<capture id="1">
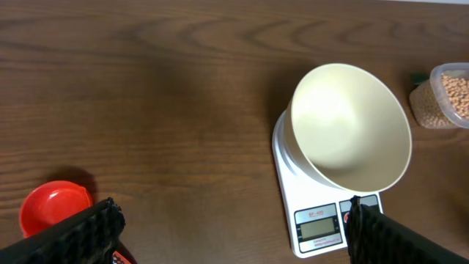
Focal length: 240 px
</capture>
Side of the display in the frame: right.
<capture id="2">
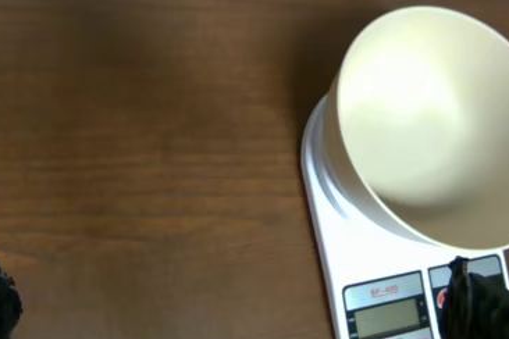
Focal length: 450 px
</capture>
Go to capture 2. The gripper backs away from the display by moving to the left.
